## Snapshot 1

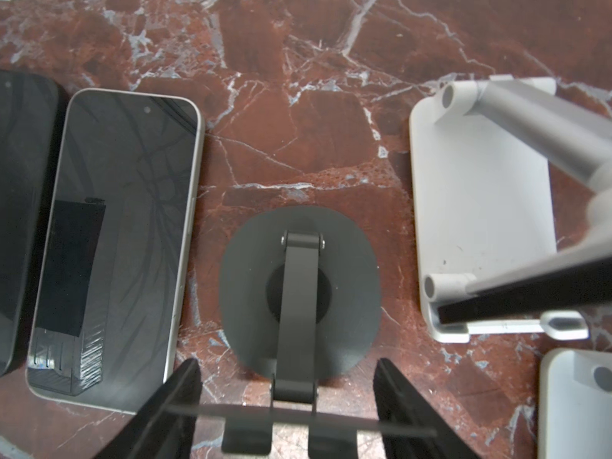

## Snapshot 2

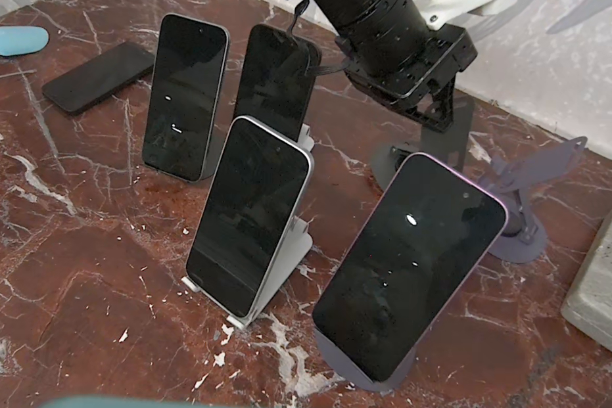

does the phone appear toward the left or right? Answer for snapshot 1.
left
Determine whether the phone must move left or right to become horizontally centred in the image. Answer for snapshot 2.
right
